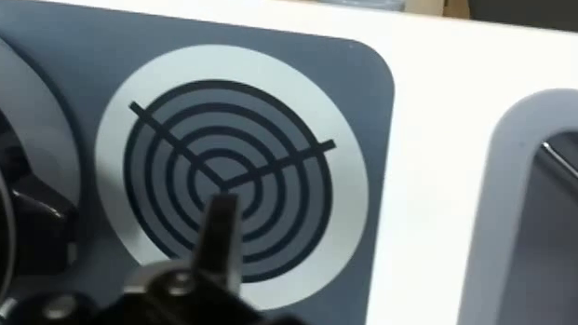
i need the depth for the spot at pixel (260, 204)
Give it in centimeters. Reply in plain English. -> The spot at pixel (260, 204) is at a depth of 28.7 centimeters.
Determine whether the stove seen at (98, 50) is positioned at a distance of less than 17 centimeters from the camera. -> No.
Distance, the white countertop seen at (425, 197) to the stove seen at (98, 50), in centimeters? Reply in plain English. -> From the white countertop seen at (425, 197) to the stove seen at (98, 50) it is 14.5 centimeters.
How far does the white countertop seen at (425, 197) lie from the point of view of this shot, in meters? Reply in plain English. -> From the lens, the white countertop seen at (425, 197) is about 0.267 meters away.
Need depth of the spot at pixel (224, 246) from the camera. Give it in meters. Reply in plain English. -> The spot at pixel (224, 246) has a depth from the camera of 0.131 meters.
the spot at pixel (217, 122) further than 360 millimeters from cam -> No.
